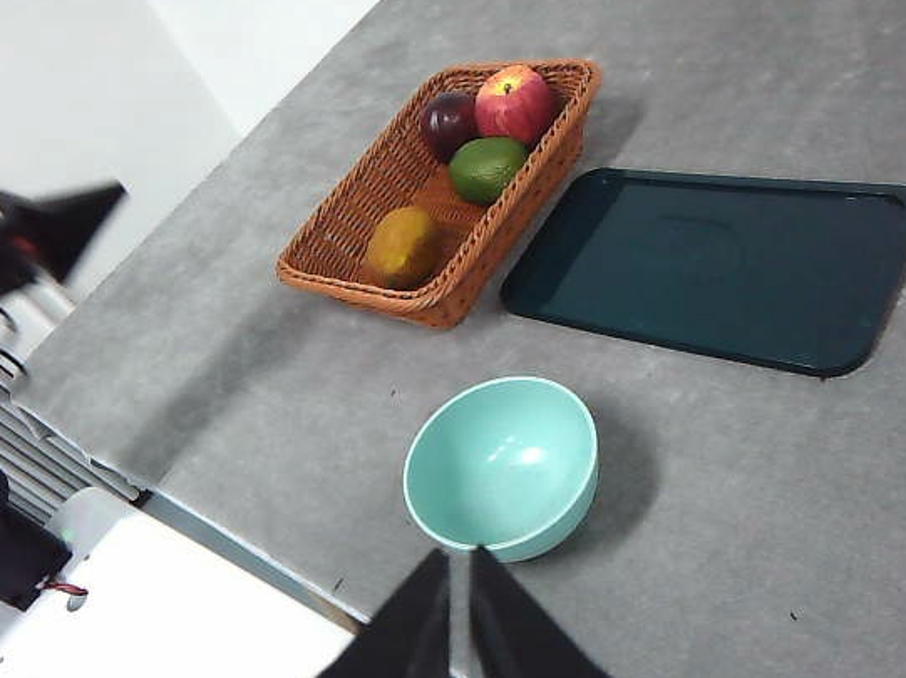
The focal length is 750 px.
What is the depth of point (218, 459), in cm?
61.7
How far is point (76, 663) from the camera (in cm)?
54.2
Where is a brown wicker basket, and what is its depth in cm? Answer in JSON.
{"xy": [399, 174], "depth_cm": 71.0}
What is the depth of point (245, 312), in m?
0.731
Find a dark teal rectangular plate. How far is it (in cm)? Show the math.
Pixel: (764, 272)
Opposite edges: (519, 261), (902, 283)
Span in the image = √((902 - 519)² + (283 - 261)²) = 384 px
True span ≈ 26.9 cm
Depth = focal length · true span / span in the image = 750 · 26.9 / 384 = 52.5 cm
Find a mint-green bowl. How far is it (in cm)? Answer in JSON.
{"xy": [503, 461], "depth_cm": 50.0}
